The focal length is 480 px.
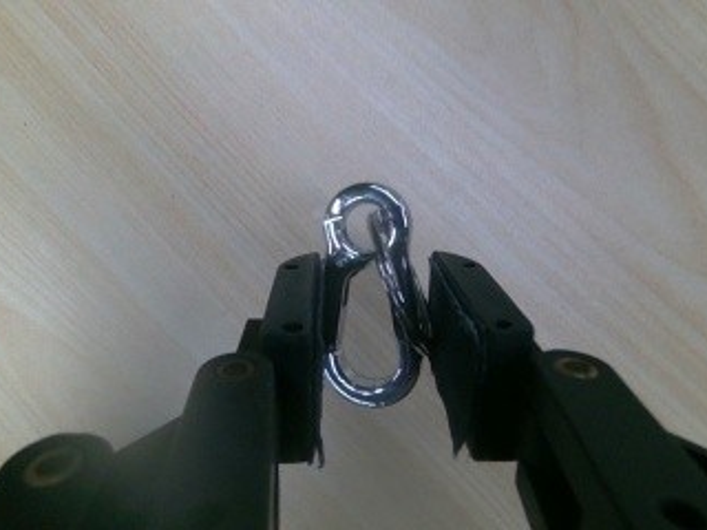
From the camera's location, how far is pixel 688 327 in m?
0.147

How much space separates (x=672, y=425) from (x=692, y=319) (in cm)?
3.3

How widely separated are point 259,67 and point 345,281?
80mm

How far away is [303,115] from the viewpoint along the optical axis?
0.141 meters

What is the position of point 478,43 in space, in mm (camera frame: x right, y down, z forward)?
(36, -64, 139)

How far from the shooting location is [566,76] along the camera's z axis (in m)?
0.140

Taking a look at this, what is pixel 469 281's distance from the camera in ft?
0.296

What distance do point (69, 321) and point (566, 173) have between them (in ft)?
0.519

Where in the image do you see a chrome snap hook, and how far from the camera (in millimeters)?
[370, 297], 140 millimeters

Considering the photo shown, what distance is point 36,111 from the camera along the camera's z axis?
5.57 inches

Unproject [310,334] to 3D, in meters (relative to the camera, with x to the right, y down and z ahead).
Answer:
(-0.007, 0.011, 0.075)

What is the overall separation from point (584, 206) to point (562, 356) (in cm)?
8.4

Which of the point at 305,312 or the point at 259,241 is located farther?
the point at 259,241

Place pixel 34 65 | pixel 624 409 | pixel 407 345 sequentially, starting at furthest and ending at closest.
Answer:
pixel 34 65, pixel 407 345, pixel 624 409

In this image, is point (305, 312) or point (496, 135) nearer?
point (305, 312)

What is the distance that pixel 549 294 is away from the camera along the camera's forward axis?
146 mm

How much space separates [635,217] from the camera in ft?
0.470

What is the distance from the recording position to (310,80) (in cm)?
14.0
